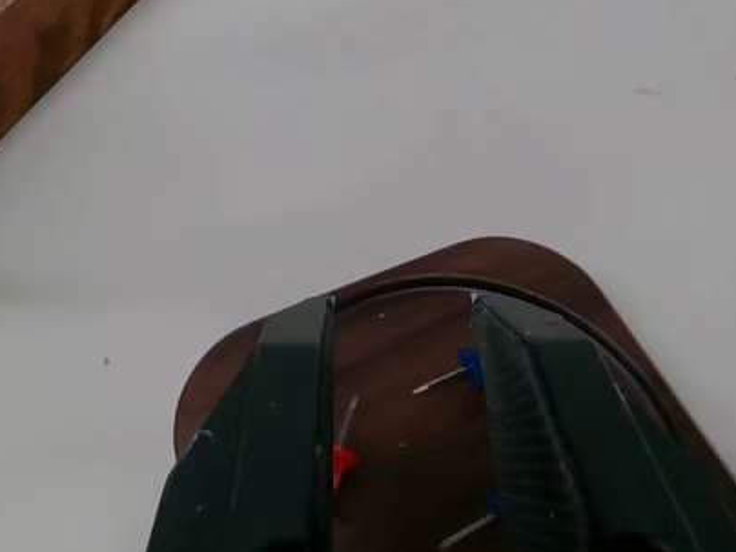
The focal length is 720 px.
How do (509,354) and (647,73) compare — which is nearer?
(509,354)

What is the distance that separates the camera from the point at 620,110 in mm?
195

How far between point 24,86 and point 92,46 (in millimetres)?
27

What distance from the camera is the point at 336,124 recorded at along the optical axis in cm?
19.2

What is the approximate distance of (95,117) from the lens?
19.4 cm

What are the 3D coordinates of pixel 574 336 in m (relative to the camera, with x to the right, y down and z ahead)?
(0.023, 0.007, 0.082)

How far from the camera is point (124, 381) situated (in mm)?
154

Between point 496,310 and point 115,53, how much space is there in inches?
6.38

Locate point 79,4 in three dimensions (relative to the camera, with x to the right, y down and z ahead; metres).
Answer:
(-0.085, -0.080, 0.202)

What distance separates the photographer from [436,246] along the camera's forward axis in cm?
17.2

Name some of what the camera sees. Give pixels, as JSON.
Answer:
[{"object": "tray", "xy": [613, 363]}]

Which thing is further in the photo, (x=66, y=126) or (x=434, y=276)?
(x=66, y=126)

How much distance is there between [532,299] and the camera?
150mm

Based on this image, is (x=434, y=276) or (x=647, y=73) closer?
(x=434, y=276)

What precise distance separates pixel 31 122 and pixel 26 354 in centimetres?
7.3

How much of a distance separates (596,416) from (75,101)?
177 millimetres

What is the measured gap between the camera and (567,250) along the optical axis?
17.0cm

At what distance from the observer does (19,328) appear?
0.161 metres
